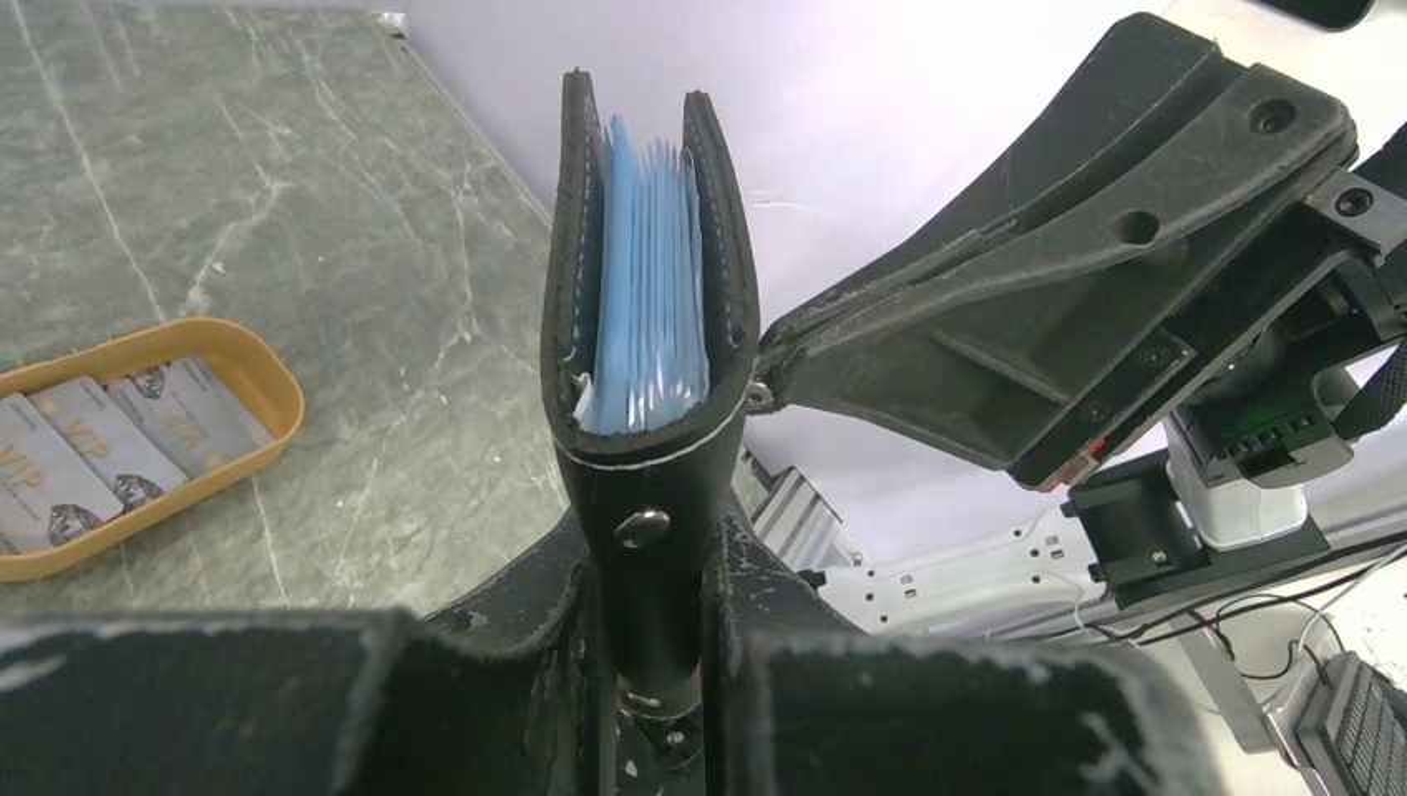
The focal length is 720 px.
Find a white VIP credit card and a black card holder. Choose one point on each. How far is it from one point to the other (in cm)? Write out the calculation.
White VIP credit card: pixel (95, 427), depth ~ 40.9 cm
Black card holder: pixel (647, 480), depth ~ 8.1 cm
Offset across the image ~ 34.4 cm
Depth offset = 40.9 - 8.1 = 32.8 cm
Total distance = sqrt(offset across the image**2 + depth offset**2) = sqrt(34.4**2 + 32.8**2) = 47.5 cm
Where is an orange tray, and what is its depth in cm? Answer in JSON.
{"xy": [241, 357], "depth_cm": 48.8}
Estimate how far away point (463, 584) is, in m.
0.53
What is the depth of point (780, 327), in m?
0.14
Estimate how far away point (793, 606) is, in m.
0.08
